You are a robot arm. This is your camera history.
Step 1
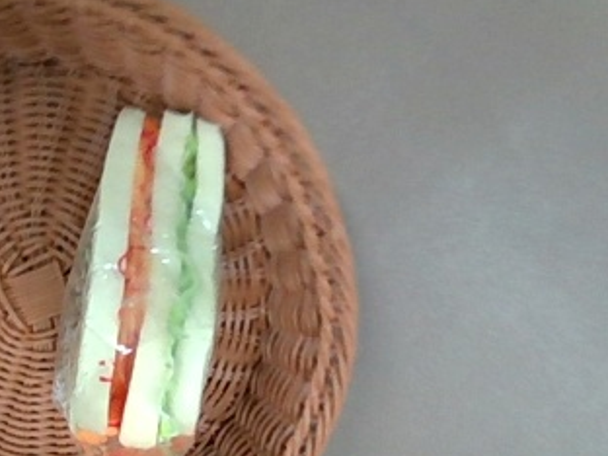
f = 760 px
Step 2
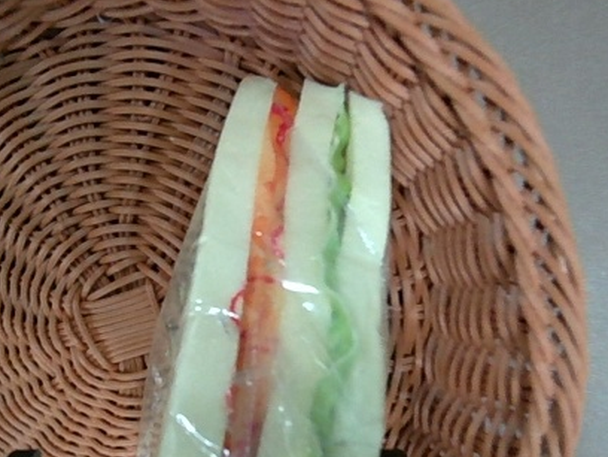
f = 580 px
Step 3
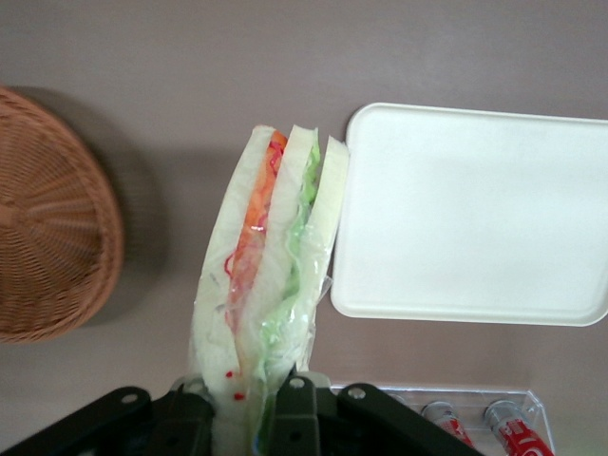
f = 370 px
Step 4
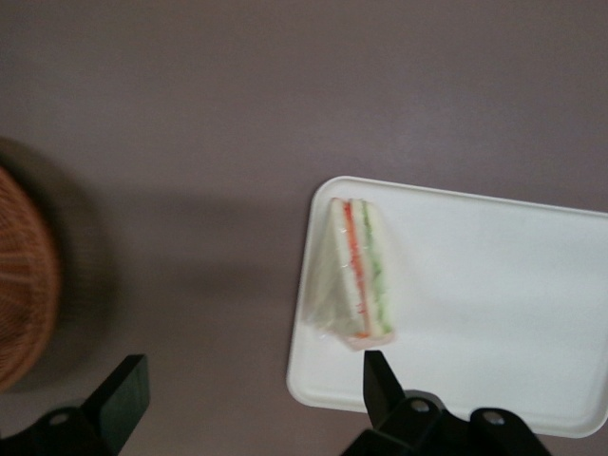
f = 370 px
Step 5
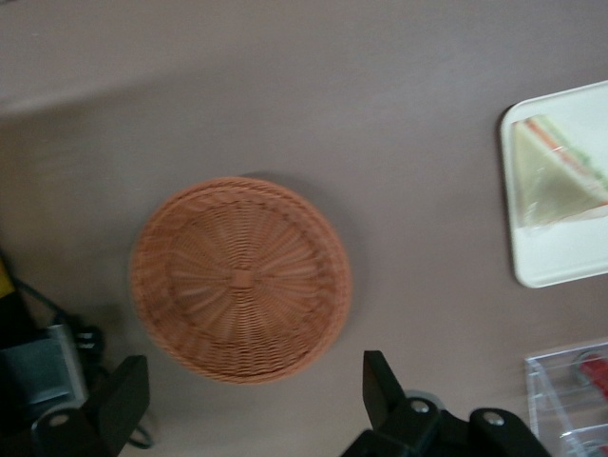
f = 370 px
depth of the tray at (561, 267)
0.537 m
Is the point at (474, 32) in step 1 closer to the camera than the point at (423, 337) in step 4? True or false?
True
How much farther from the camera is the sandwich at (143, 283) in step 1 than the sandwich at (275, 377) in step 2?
0.150 m
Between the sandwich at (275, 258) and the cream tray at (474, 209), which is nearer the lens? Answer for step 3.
The sandwich
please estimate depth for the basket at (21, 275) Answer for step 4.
0.391 m
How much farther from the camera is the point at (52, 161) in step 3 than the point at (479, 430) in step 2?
0.224 m
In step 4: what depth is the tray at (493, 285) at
0.408 m
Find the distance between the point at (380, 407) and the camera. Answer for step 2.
0.131 m
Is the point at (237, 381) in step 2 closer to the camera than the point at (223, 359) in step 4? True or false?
True
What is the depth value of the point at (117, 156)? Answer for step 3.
0.422 m
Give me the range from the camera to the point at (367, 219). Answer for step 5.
0.523 m
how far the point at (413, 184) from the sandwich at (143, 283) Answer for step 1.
0.154 m
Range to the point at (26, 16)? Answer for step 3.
0.377 m
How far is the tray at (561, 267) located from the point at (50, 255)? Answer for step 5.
0.750 m
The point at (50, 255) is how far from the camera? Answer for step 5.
0.539 m
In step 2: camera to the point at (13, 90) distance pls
0.210 m
